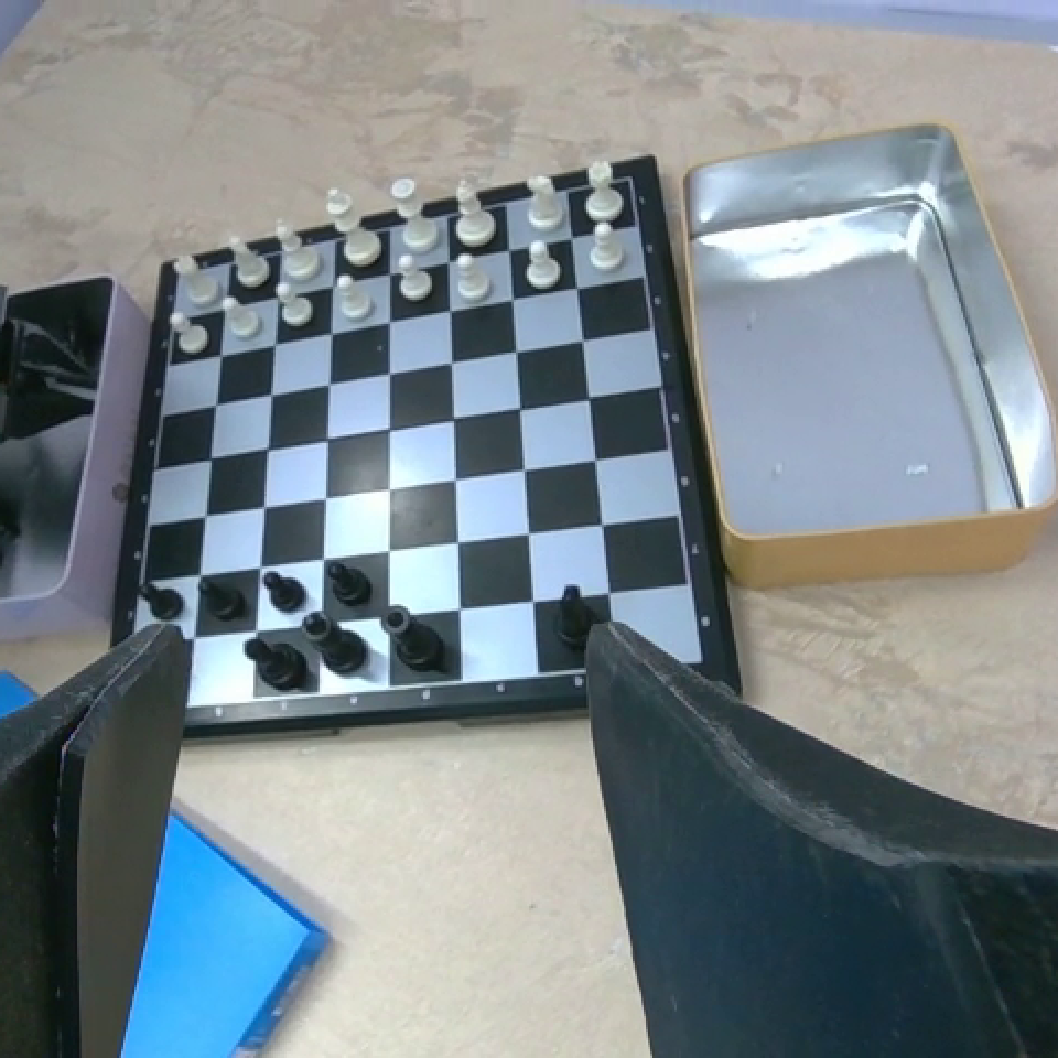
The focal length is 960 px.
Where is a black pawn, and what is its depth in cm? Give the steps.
Location: (340, 649)
Endpoints: (302, 627), (363, 663)
Size in the image = √((363 - 302)² + (663 - 627)²) = 71 px
Real size ≈ 3.0 cm
Distance = focal length × real size / size in the image = 960 × 3.0 / 71 = 40.6 cm
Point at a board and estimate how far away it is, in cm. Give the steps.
Location: (444, 441)
Endpoints: (129, 507), (698, 423)
Size in the image = √((698 - 129)² + (507 - 423)²) = 575 px
Real size ≈ 27.9 cm
Distance = focal length × real size / size in the image = 960 × 27.9 / 575 = 46.6 cm
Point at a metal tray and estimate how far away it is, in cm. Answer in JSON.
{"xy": [867, 362], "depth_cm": 41.9}
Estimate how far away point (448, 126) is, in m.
0.559
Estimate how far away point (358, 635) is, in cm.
41.9
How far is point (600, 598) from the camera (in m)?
0.396
